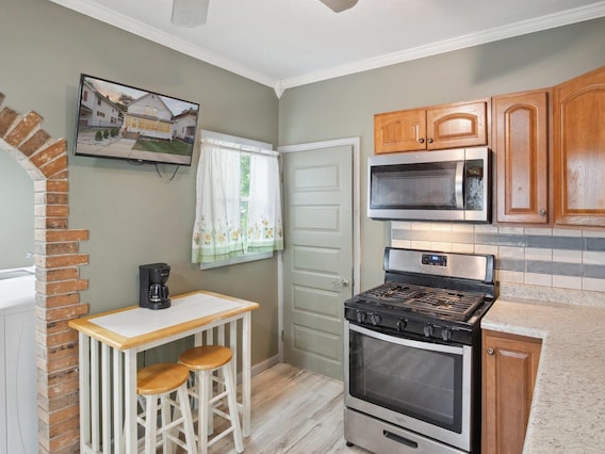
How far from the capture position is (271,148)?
338cm

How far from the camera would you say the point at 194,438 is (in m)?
1.98

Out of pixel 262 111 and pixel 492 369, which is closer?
pixel 492 369

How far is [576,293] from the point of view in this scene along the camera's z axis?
83.4 inches

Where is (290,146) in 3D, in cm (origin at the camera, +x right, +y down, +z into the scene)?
(-11, -74, 339)

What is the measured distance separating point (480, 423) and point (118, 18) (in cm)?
306

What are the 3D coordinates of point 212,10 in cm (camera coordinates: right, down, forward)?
(-52, -127, 217)

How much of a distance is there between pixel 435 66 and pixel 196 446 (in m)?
2.92

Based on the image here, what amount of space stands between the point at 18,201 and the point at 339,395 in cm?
334

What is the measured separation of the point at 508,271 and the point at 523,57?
1369 millimetres

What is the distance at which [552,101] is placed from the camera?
1934mm

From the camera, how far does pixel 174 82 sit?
2.60 metres

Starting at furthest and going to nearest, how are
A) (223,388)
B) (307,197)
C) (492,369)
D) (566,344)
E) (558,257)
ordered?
(307,197)
(223,388)
(558,257)
(492,369)
(566,344)

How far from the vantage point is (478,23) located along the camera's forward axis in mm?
2284

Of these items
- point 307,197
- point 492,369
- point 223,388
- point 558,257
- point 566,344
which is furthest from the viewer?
point 307,197

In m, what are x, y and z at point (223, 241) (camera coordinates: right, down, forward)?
(-0.61, 0.11, 2.87)

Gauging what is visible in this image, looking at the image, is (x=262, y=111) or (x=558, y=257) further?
(x=262, y=111)

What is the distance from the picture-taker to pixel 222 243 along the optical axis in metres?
2.86

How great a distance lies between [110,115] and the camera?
2.11 m

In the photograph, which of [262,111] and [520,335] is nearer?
[520,335]

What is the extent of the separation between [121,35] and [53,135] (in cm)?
77

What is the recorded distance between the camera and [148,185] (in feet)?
8.14

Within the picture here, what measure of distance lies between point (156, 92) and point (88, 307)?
1.43m
